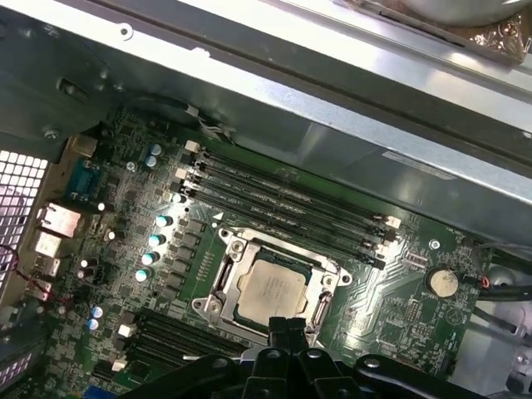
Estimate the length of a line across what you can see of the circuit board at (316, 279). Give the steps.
Actual size ~ 29.6 cm
Opposite edges: (77, 252), (476, 298)
Size in pixels = sqrt((476 - 77)**2 + (298 - 252)**2) = 402 px
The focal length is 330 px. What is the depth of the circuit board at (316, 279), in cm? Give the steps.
Distance = focal length * actual size / size in pixels = 330 * 29.6 / 402 = 24.3 cm
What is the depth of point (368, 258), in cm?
23.1
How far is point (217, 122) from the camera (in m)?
0.210
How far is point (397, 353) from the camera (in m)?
0.239
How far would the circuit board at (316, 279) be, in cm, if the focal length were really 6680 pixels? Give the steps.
Distance = focal length * actual size / size in pixels = 6680 * 29.6 / 402 = 491.9 cm
